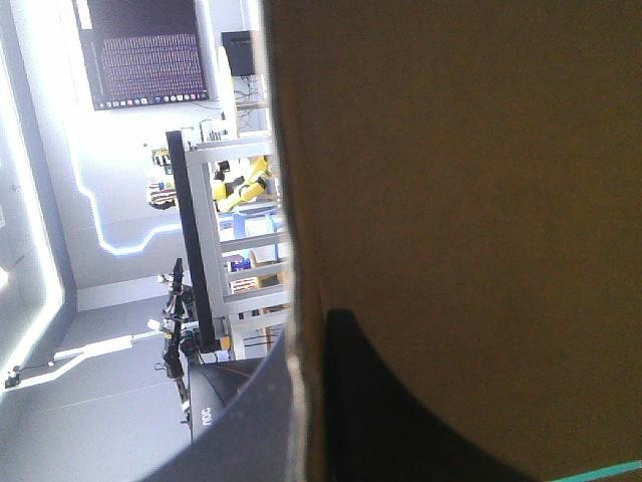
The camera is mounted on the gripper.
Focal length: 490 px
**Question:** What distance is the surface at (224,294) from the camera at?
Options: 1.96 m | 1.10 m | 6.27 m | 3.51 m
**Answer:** 1.96 m

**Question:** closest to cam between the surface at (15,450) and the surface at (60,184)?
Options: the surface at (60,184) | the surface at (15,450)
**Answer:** the surface at (15,450)

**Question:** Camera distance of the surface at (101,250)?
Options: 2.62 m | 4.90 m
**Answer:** 4.90 m

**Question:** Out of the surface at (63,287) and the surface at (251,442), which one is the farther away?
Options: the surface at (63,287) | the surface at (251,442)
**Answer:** the surface at (63,287)

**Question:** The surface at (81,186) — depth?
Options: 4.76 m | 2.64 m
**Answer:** 4.76 m

